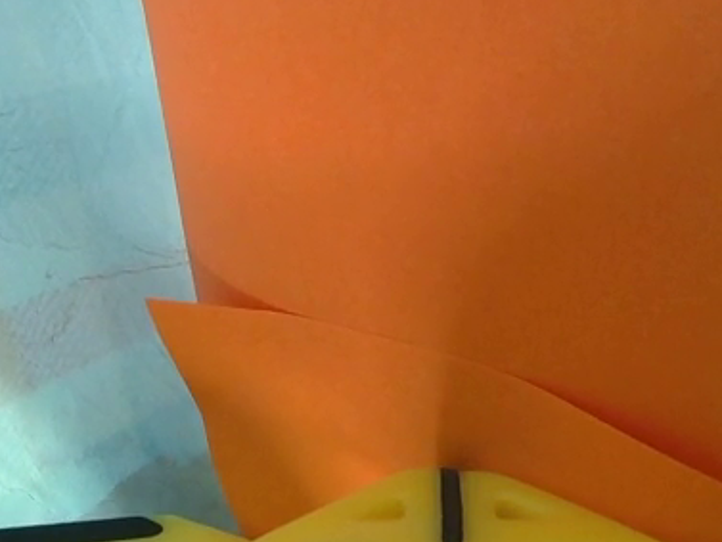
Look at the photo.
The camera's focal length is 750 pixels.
> How much larger is the depth of pixel column 35, row 374 than that of pixel column 456, row 146? Report lengths in m. Leave out the unit.
0.113
> what is distance between the orange paper @ column 606, row 110 and pixel column 487, row 328
Report lengths in m. Leave out the unit.
0.028
> How far is the orange paper @ column 606, row 110 from where the picture was taken? Report lengths in m. Leave out the unit.
0.062
> How much further from the camera does pixel column 108, row 301 appear to be than pixel column 401, row 261? Report lengths in m. Leave out the unit.
0.059
> Which is farther out, pixel column 487, row 328 or pixel column 678, row 165?
pixel column 487, row 328
